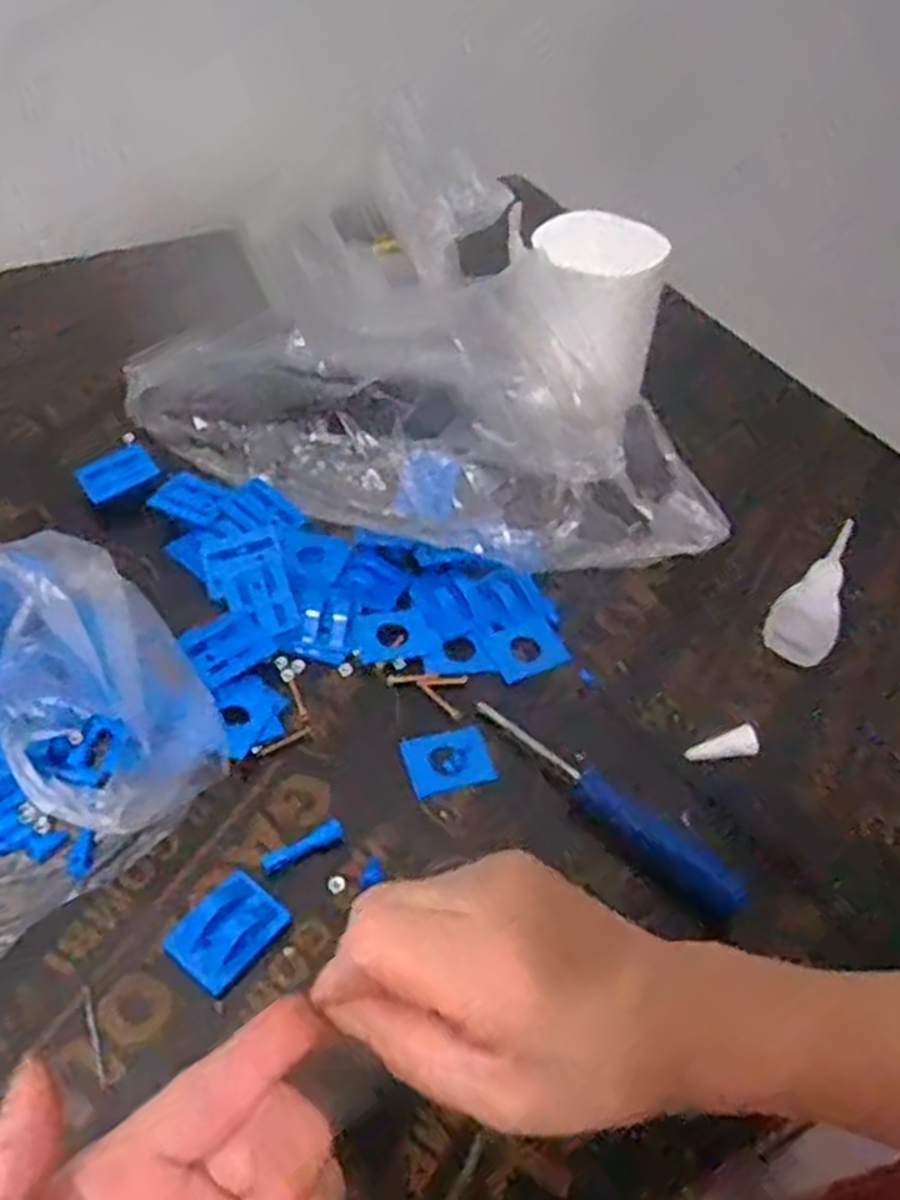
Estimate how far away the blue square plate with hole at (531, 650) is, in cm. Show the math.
Endpoints: (492, 664), (561, 636)
True size ≈ 4.1 cm
Apparent size = √((561 − 492)² + (664 − 636)²) = 74 px
Focal length ≈ 940 px
Distance from the camera = focal length × true size ÷ apparent size = 940 × 4.1 ÷ 74 = 52.1 cm
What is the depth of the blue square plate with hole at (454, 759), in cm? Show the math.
Endpoints: (405, 772), (490, 751)
True size ≈ 4.3 cm
Apparent size = √((490 − 405)² + (772 − 751)²) = 88 px
Distance from the camera = focal length × true size ÷ apparent size = 940 × 4.3 ÷ 88 = 45.9 cm
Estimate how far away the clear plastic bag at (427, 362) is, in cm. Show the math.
Endpoints: (124, 369), (646, 369)
True size ≈ 35.4 cm
Apparent size = 646 − 124 = 522 px
Distance from the camera = focal length × true size ÷ apparent size = 940 × 35.4 ÷ 522 = 63.7 cm
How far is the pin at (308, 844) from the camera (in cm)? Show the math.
Endpoints: (262, 868), (342, 827)
True size ≈ 4.1 cm
Apparent size = √((342 − 262)² + (868 − 827)²) = 90 px
Distance from the camera = focal length × true size ÷ apparent size = 940 × 4.1 ÷ 90 = 42.8 cm
